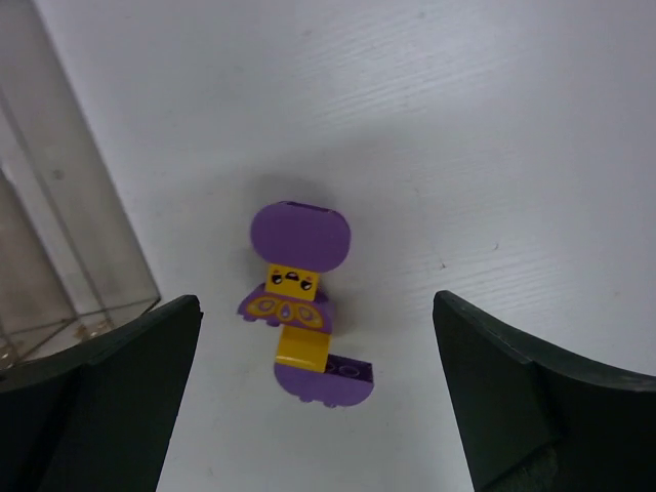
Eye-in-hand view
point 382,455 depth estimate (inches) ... 13.8
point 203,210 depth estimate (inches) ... 11.7
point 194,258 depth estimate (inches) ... 12.1
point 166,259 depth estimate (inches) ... 12.2
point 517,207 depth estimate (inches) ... 10.9
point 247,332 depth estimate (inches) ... 12.8
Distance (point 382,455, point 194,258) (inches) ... 9.1
